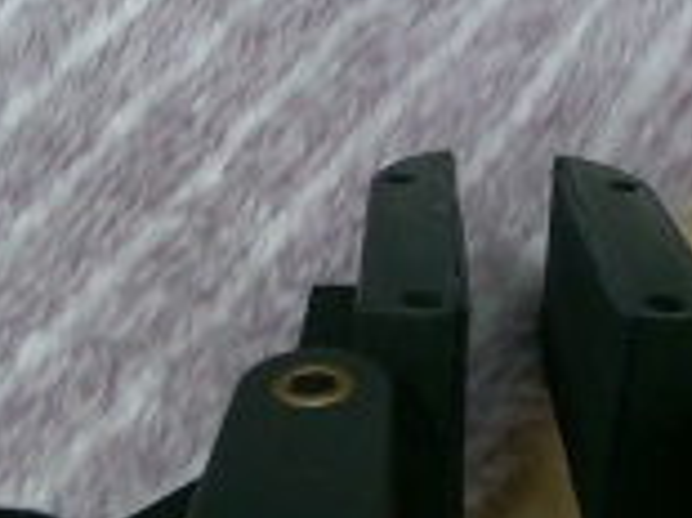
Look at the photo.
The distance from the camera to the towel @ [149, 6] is 0.14 meters.
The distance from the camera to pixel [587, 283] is 0.08 meters.
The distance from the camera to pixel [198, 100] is 0.12 meters.
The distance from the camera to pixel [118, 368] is 0.10 meters.
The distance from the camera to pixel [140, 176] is 0.12 meters.
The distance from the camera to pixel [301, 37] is 0.13 meters.
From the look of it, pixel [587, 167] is 0.09 meters from the camera.
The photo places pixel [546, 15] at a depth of 0.12 meters.
